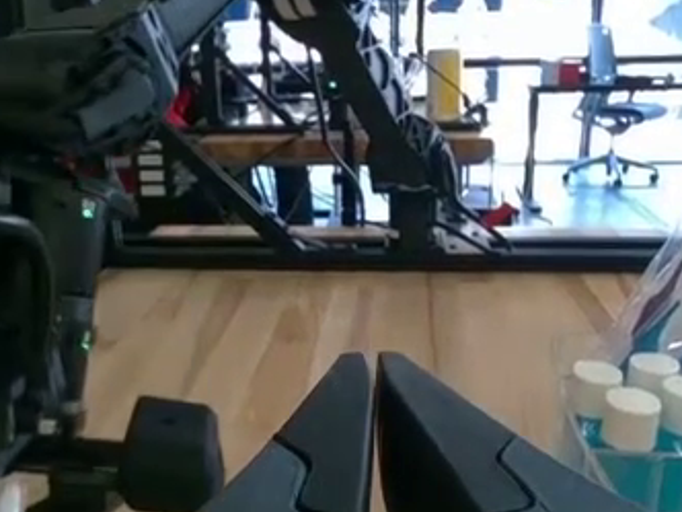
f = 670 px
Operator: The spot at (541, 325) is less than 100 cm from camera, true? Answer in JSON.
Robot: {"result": true}
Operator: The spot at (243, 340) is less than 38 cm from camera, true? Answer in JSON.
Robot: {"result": false}
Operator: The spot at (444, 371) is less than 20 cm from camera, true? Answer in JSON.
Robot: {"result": false}
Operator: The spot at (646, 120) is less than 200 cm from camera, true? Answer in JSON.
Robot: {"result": false}
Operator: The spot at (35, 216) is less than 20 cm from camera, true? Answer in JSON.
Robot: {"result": false}
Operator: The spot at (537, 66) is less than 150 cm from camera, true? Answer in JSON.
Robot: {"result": false}
